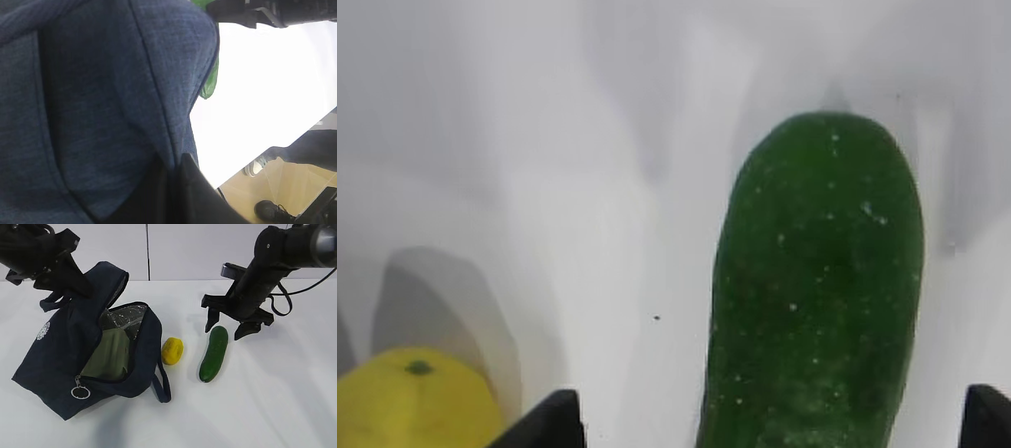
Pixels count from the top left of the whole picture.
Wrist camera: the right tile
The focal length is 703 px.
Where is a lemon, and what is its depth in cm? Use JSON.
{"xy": [390, 437], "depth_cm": 16.7}
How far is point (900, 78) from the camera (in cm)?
15.8
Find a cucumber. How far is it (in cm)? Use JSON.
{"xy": [807, 402], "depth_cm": 13.5}
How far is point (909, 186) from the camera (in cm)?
13.7
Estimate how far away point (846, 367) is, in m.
0.133
